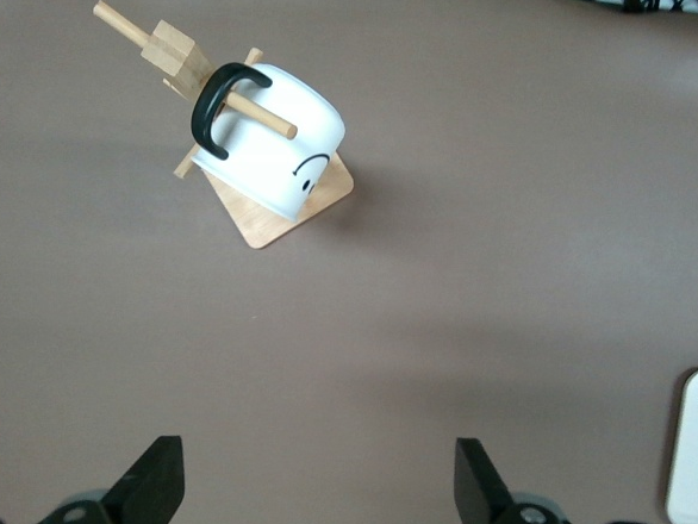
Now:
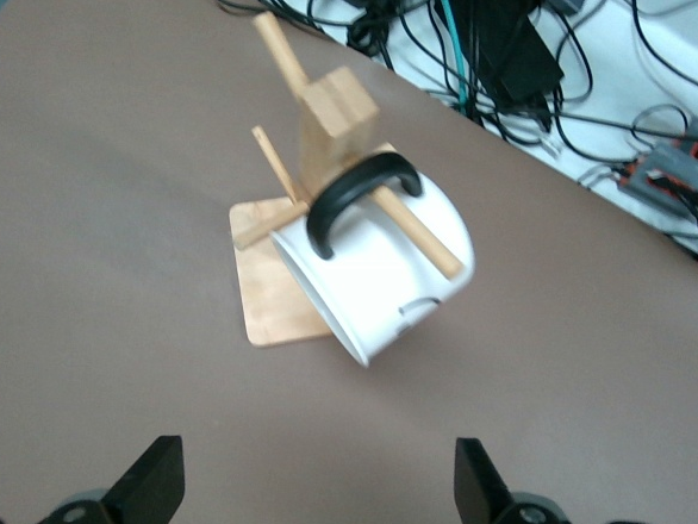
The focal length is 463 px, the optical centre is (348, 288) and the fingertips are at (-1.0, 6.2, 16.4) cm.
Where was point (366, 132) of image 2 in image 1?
[203, 58]
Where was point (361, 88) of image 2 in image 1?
[178, 31]
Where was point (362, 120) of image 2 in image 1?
[188, 55]
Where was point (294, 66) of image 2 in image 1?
[137, 32]
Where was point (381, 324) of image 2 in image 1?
[288, 190]
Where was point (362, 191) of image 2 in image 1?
[217, 101]
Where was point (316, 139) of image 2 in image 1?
[172, 81]
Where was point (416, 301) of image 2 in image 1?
[305, 162]
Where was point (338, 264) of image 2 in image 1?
[234, 160]
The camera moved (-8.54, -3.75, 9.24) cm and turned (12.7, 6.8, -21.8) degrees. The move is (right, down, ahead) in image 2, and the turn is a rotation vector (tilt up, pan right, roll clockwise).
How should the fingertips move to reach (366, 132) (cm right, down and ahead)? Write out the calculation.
Same point in image 1: (203, 58)
Lens distortion: small
With the camera's turn undone = (203, 58) rotated by (-12.7, -6.8, 21.8) degrees = (231, 124)
Disparity in x = 231 - 366 = -135 px
Pixels from centre = 231 - 348 = -117 px
Depth = (focal length × move right - pixels from centre × move ahead) / disparity = (463 × (-8.54) - (-117) × 9.24) / (-135) = (-3954.02 - (-1081.08)) / (-135) = -2872.94 / (-135) = 21.3 cm
Right of the camera = (x - centre x) × depth / focal length = (366 - 348) × 21.3 / 463 = 0.8 cm
Down from the camera = (y - centre y) × depth / focal length = (132 - 288) × 21.3 / 463 = -7.2 cm
From the fingertips = (right, down, depth) - fingertips = (0.8, -7.2, 21.3) - (-1.0, 6.2, 16.4) = (1.8, -13.4, 4.9) cm
Is that point where the fingertips would close? no
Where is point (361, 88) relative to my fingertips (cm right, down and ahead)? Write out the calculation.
Same point in image 1: (178, 31)
Lens distortion: small
With the camera's turn undone = (178, 31) rotated by (-12.7, -6.8, 21.8) degrees = (220, 94)
Disparity in x = 220 - 361 = -141 px
Pixels from centre = 220 - 348 = -128 px
Depth = (focal length × move right - pixels from centre × move ahead) / disparity = (463 × (-8.54) - (-128) × 9.24) / (-141) = (-3954.02 - (-1182.72)) / (-141) = -2771.3 / (-141) = 19.7 cm
Right of the camera = (x - centre x) × depth / focal length = (361 - 348) × 19.7 / 463 = 0.6 cm
Down from the camera = (y - centre y) × depth / focal length = (88 - 288) × 19.7 / 463 = -8.5 cm
From the fingertips = (right, down, depth) - fingertips = (0.6, -8.5, 19.7) - (-1.0, 6.2, 16.4) = (1.6, -14.7, 3.3) cm
Is that point where the fingertips would close? no
